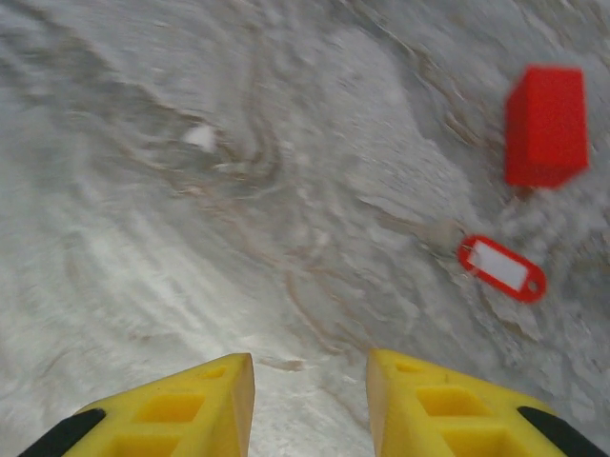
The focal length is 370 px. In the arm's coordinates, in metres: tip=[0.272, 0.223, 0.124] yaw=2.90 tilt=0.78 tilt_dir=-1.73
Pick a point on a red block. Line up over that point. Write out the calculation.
Red block: at (547, 143)
Going straight down, the gripper lands at: (328, 364)
Offset right in the picture: about 0.117 m
Offset up in the picture: about 0.104 m
Picture right, in the arm's axes = (cos(yaw), sin(yaw)) = (cos(2.90), sin(2.90)) = (-0.971, 0.239)
Picture up, in the arm's axes = (-sin(yaw), cos(yaw)) = (-0.239, -0.971)
Move = offset right * picture right + offset up * picture up = 0.117 * (-0.971, 0.239) + 0.104 * (-0.239, -0.971) = (-0.138, -0.073) m
Goal = tip + move = (0.272, 0.223) + (-0.138, -0.073) = (0.134, 0.150) m
Distance to move = sqrt((-0.138)^2 + (-0.073)^2) = 0.156 m
Already lined up (within 0.02 m)? 0.156 >= 0.02, so no
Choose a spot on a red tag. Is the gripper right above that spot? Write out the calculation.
Red tag: at (502, 268)
Going straight down, the gripper lands at: (328, 364)
Offset right in the picture: about 0.096 m
Offset up in the picture: about 0.046 m
Picture right, in the arm's axes = (cos(yaw), sin(yaw)) = (cos(2.90), sin(2.90)) = (-0.971, 0.239)
Picture up, in the arm's axes = (-sin(yaw), cos(yaw)) = (-0.239, -0.971)
Move = offset right * picture right + offset up * picture up = 0.096 * (-0.971, 0.239) + 0.046 * (-0.239, -0.971) = (-0.104, -0.022) m
Goal = tip + move = (0.272, 0.223) + (-0.104, -0.022) = (0.168, 0.201) m
Distance to move = sqrt((-0.104)^2 + (-0.022)^2) = 0.106 m
Lined up (within 0.02 m)? 0.106 >= 0.02, so no
